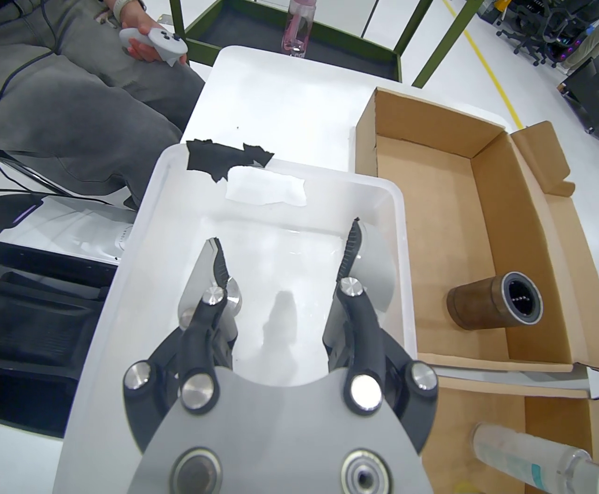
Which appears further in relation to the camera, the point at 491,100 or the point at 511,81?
the point at 511,81

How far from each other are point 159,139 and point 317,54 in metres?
0.65

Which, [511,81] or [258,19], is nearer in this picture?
[258,19]

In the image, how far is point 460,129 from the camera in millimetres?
316

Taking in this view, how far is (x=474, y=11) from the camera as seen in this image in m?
0.38

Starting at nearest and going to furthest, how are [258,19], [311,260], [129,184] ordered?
1. [311,260]
2. [129,184]
3. [258,19]

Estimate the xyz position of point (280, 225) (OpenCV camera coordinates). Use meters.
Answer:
(-0.015, -0.015, 0.265)

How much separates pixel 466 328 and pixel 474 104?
209.4 cm

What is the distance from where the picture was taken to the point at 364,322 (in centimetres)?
7.6

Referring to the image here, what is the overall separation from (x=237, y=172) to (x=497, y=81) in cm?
286.5

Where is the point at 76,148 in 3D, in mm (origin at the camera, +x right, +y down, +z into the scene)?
(-341, -142, 332)

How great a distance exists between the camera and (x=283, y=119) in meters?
0.34

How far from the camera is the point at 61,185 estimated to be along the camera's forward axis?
1.268 ft

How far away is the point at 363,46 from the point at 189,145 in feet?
2.92

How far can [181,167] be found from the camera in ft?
0.61

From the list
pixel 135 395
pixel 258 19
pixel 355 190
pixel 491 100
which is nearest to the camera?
pixel 135 395

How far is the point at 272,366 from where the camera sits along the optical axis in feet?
0.70

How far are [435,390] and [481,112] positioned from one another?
22.97 inches

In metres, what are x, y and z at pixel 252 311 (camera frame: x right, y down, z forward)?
(-0.042, 0.075, 0.229)

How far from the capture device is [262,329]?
0.735 ft

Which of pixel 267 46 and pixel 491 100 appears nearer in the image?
pixel 267 46

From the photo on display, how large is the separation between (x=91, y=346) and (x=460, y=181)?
45.9cm

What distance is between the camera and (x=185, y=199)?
0.24m
